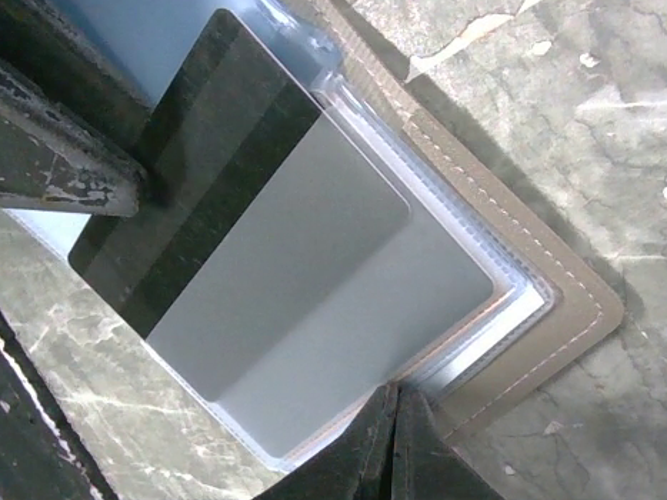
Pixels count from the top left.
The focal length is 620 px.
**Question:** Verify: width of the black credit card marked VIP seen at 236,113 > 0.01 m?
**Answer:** yes

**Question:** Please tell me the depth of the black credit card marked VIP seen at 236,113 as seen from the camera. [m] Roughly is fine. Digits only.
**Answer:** 0.13

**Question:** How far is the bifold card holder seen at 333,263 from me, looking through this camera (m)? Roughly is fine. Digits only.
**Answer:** 0.14

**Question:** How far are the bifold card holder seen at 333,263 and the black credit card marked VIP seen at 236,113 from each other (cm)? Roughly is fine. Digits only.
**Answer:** 4

